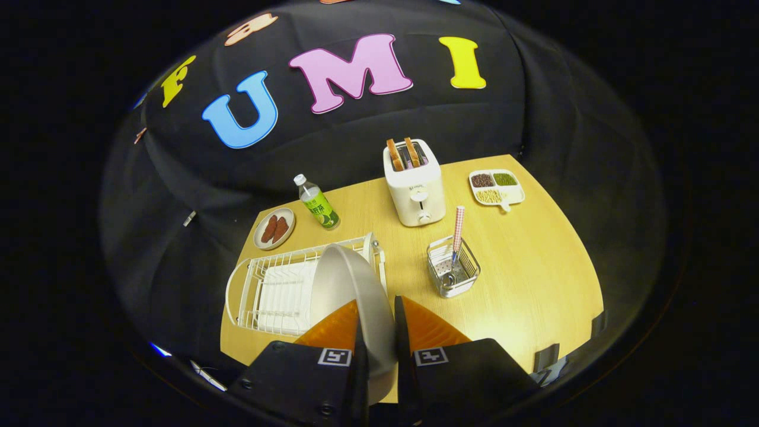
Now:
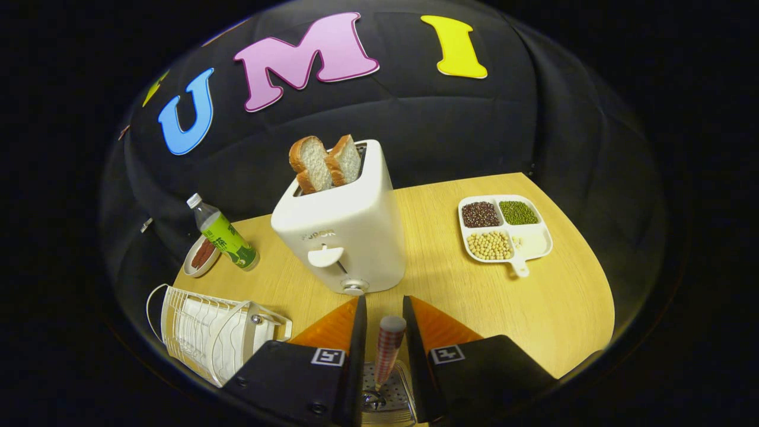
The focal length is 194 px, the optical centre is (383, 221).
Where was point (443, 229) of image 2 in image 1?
[461, 189]
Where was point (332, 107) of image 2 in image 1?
[381, 112]
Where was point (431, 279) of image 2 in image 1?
hidden
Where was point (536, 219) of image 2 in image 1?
[515, 183]
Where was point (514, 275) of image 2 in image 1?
[504, 211]
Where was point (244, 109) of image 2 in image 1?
[311, 111]
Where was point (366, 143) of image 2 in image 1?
[417, 141]
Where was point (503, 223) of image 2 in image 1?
[495, 185]
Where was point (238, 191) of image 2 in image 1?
hidden
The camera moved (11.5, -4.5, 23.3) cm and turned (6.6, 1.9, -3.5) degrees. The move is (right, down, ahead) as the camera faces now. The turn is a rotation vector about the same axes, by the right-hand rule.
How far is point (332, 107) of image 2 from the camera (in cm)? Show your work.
Match in image 1: (381, 112)
Lens distortion: too large to triangulate
Depth by eye ~ 37.4 cm
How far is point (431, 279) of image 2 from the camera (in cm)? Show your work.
Match in image 1: hidden, so can't triangulate
Depth by eye ~ 25.2 cm
